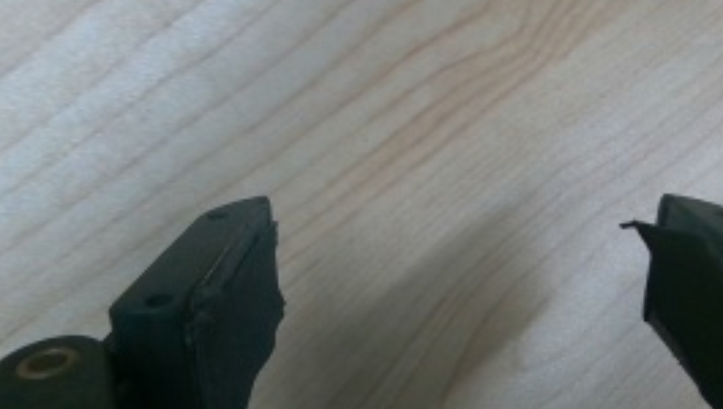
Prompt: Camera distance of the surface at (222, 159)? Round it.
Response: 5 inches.

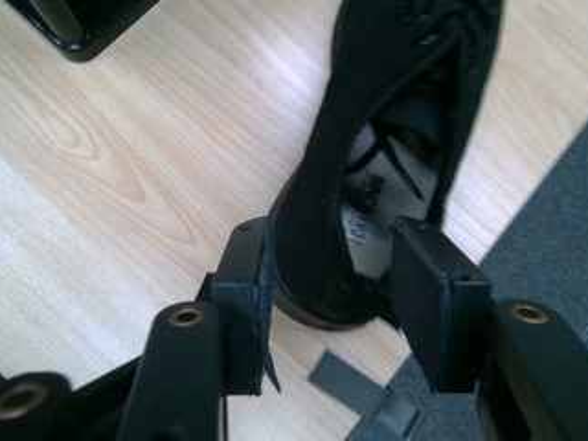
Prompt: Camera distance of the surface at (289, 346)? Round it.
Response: 9 inches.

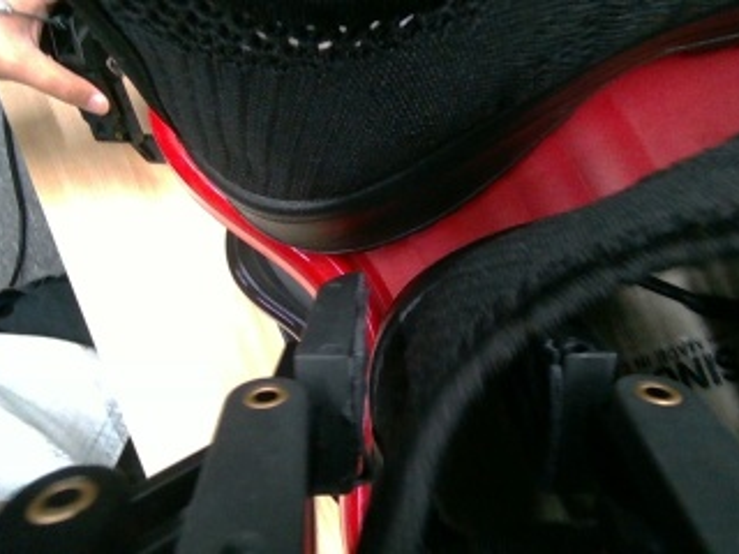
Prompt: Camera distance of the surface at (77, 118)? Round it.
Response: 19 inches.

